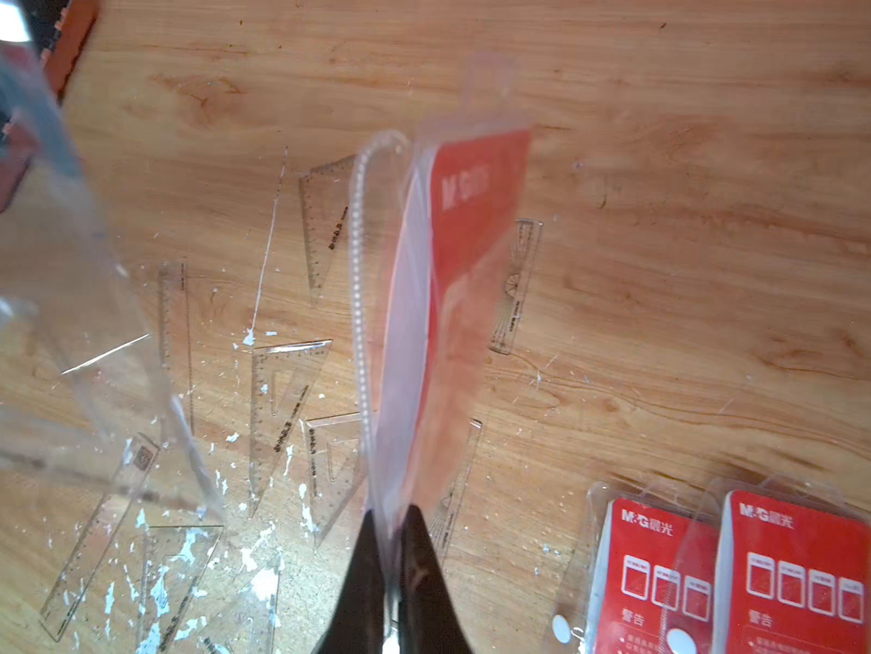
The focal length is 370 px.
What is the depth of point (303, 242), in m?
0.325
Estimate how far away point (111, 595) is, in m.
0.298
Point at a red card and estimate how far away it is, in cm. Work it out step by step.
Location: (657, 582)
Edges: (606, 575), (711, 586)
Apparent span = sqrt((711 - 606)^2 + (586 - 575)^2) = 106 px
Real span: about 5.7 cm
Distance from the camera = focal length * real span / apparent span = 370 * 5.7 / 106 = 19.9 cm
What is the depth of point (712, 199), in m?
0.258
